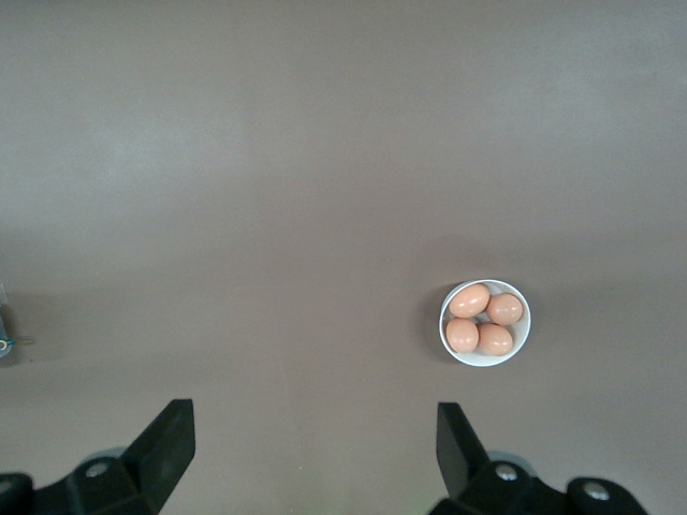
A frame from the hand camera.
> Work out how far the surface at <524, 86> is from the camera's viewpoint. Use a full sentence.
The camera is separated from the surface at <524, 86> by 52.3 cm.
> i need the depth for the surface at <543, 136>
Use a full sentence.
The range from the camera to the surface at <543, 136> is 53.4 cm.
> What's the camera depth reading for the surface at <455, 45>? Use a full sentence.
The z-distance from the camera to the surface at <455, 45> is 51.5 cm.
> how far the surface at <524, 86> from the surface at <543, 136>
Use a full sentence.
A string stretched from the surface at <524, 86> to the surface at <543, 136> would measure 6.9 cm.
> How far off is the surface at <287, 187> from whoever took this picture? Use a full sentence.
The distance from the camera to the surface at <287, 187> is 55.1 cm.
